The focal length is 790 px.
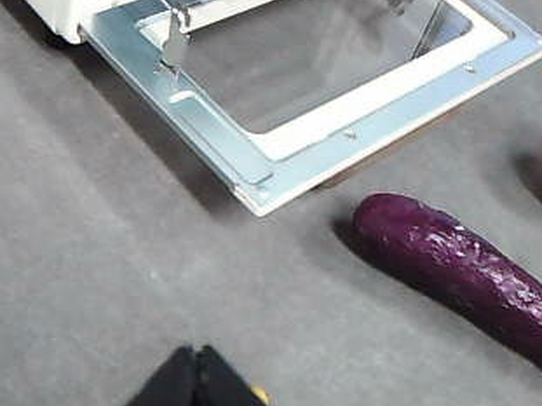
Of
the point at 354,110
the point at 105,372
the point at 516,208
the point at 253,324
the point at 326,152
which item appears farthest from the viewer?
the point at 516,208

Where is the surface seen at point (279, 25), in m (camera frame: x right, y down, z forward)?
(0.006, -0.127, 0.571)

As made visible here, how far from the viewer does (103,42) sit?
44.3 cm

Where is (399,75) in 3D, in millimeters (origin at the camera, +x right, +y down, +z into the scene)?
(80, -79, 506)

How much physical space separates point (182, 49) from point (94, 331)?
165mm

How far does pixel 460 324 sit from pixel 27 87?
0.29m

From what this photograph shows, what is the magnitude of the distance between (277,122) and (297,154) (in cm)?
8.2

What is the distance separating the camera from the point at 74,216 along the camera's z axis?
0.42 m

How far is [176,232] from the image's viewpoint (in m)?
0.43

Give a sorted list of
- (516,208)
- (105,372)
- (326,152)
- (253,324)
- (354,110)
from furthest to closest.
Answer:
(516,208) → (354,110) → (326,152) → (253,324) → (105,372)

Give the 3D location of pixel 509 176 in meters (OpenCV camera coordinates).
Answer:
(0.158, -0.017, 0.548)

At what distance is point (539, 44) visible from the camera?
0.57 meters

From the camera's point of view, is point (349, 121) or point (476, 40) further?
point (476, 40)

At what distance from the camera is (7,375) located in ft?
1.16

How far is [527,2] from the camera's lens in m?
0.69

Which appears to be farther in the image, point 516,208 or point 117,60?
point 516,208

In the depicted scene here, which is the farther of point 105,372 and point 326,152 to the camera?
point 326,152

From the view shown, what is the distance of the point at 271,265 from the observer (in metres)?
0.44

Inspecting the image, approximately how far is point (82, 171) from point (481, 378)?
245mm

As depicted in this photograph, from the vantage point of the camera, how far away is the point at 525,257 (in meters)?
0.51

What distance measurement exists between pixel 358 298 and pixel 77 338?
0.16m

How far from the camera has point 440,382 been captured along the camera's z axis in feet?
1.40
